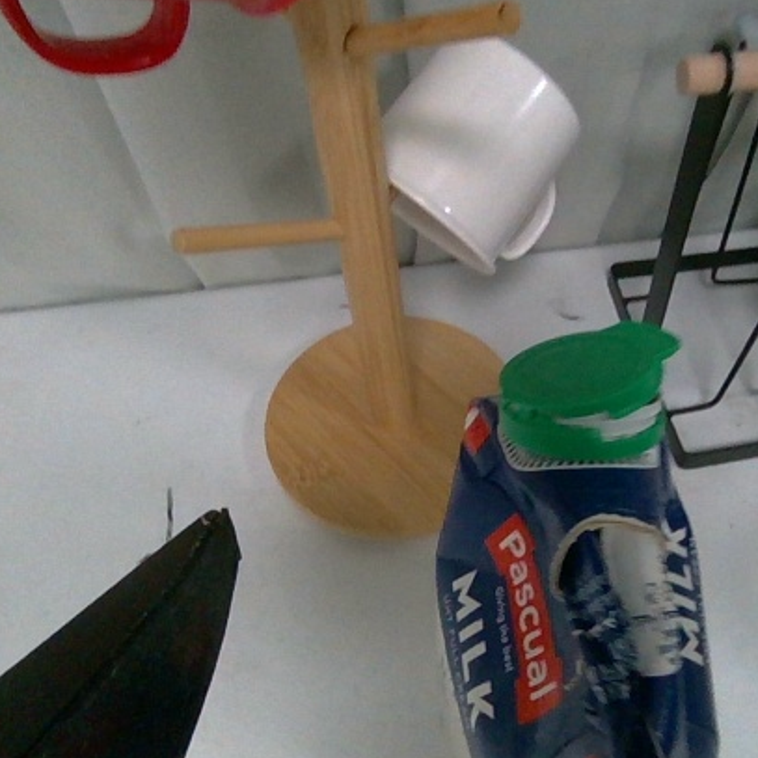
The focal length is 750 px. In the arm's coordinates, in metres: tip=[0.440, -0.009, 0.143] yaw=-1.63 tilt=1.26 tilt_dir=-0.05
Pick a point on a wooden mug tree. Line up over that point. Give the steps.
Wooden mug tree: at (367, 410)
Where the gripper would land: (498, 719)
Error right in the picture ≈ -0.055 m
Error up in the picture ≈ 0.175 m
Picture right, in the arm's axes = (cos(yaw), sin(yaw)) = (cos(-1.63), sin(-1.63)) = (-0.059, -0.998)
Picture up, in the arm's axes = (-sin(yaw), cos(yaw)) = (0.998, -0.059)
Move = error right · picture right + error up · picture up = -0.055 · (-0.059, -0.998) + 0.175 · (0.998, -0.059) = (0.178, 0.045) m
Goal = tip + move = (0.440, -0.009) + (0.178, 0.045) = (0.618, 0.036) m
Length of the move = √(0.178² + 0.045²) = 0.184 m
Lined up to begin with (within 0.02 m)? 0.184 ≥ 0.02, so no
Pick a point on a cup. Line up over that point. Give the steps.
Cup: at (483, 127)
Where the gripper would land: (498, 719)
Error right in the picture ≈ -0.002 m
Error up in the picture ≈ 0.185 m
Picture right, in the arm's axes = (cos(yaw), sin(yaw)) = (cos(-1.63), sin(-1.63)) = (-0.059, -0.998)
Picture up, in the arm's axes = (-sin(yaw), cos(yaw)) = (0.998, -0.059)
Move = error right · picture right + error up · picture up = -0.002 · (-0.059, -0.998) + 0.185 · (0.998, -0.059) = (0.185, -0.009) m
Goal = tip + move = (0.440, -0.009) + (0.185, -0.009) = (0.625, -0.018) m
Length of the move = √(0.185² + (-0.009)²) = 0.185 m
Lined up to begin with (within 0.02 m)? 0.185 ≥ 0.02, so no
